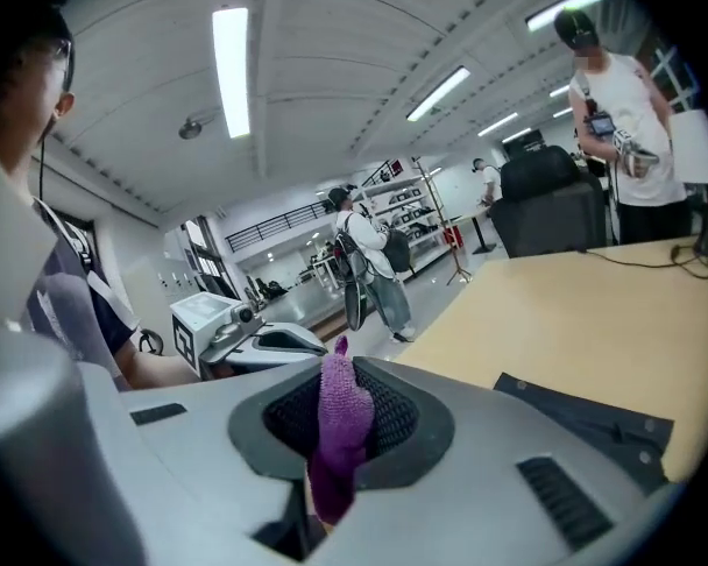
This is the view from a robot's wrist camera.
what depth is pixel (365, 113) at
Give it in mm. 2058 mm.
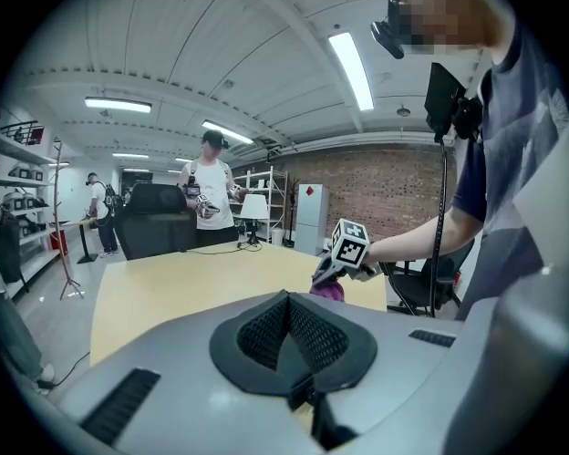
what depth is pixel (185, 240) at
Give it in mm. 778 mm.
